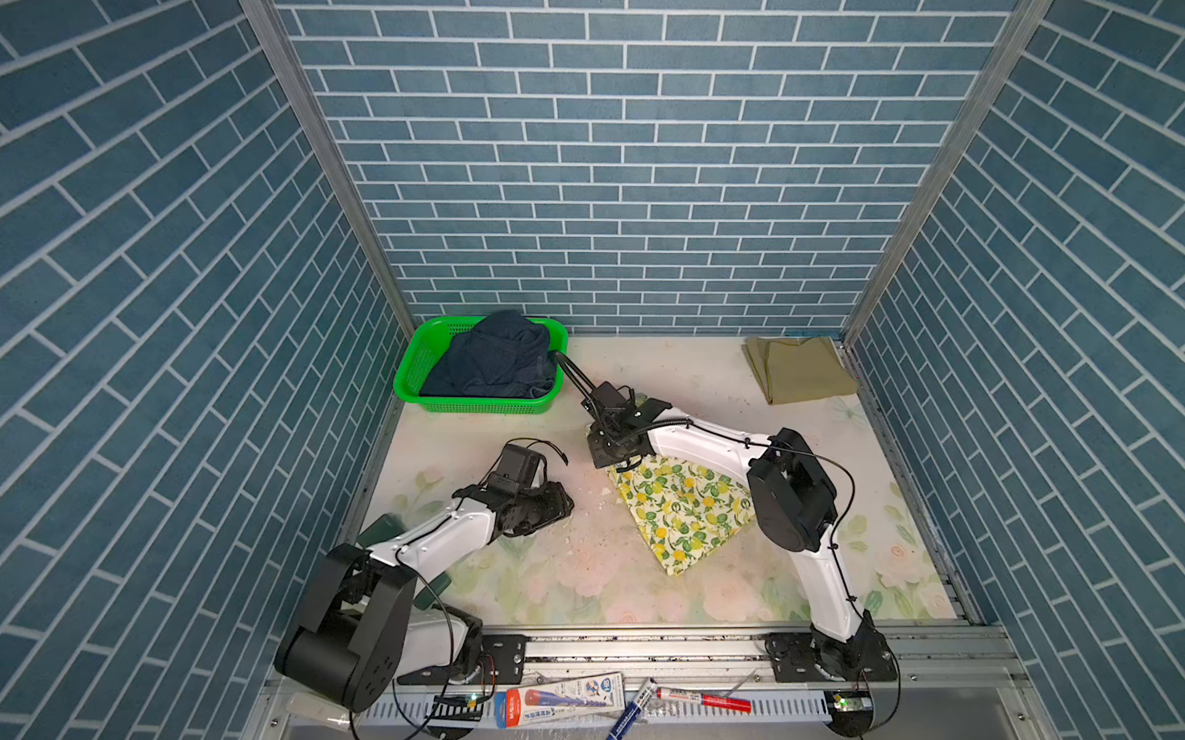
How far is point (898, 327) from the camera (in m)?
1.071
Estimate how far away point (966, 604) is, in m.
0.863
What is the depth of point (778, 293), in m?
1.178
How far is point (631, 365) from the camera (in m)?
1.179
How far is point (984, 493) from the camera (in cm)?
82.1
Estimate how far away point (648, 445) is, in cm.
69.4
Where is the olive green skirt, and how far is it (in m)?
(806, 368), 1.154 m
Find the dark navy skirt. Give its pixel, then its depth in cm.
(507, 354), 110.9 cm
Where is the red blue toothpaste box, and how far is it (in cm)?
(595, 694), 70.8 cm
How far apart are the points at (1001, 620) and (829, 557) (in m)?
0.485
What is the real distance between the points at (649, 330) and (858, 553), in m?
0.723
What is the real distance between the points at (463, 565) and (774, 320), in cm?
97.2
